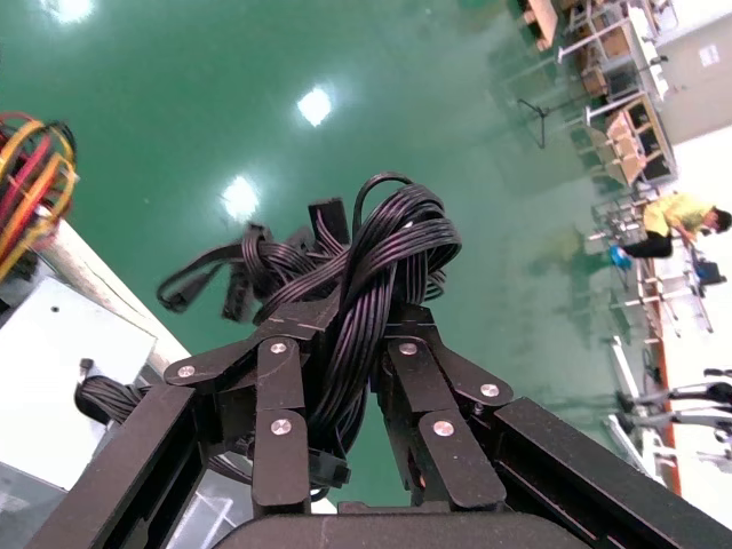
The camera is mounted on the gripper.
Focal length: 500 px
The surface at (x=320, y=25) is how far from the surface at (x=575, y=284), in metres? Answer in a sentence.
That's roughly 3.30 metres.

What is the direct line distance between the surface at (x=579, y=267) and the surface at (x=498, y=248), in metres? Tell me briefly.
Close to 1.68 metres.

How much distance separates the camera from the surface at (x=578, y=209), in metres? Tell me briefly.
Roughly 5.32 metres.

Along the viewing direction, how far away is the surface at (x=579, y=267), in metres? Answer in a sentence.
The camera is 4.87 metres from the surface at (x=579, y=267).

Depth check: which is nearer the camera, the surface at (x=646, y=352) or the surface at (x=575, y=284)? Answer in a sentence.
That's the surface at (x=575, y=284).

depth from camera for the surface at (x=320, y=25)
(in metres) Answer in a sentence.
It's roughly 2.53 metres from the lens.

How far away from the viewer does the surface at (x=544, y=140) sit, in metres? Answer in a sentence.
The camera is 5.01 metres from the surface at (x=544, y=140).

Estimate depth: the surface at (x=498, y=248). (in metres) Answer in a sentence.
I'd say 3.58 metres.

